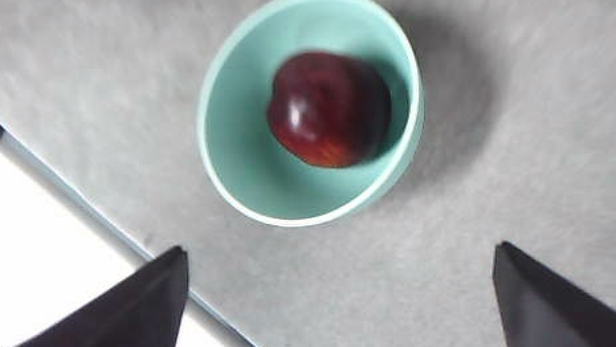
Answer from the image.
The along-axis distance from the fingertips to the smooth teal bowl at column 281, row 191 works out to 17.2 cm.
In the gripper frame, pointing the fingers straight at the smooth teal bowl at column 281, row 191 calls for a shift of 3.1 cm to the left and 7.5 cm down.
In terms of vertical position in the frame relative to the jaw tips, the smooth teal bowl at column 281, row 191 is further up.
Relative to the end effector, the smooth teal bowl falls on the left.
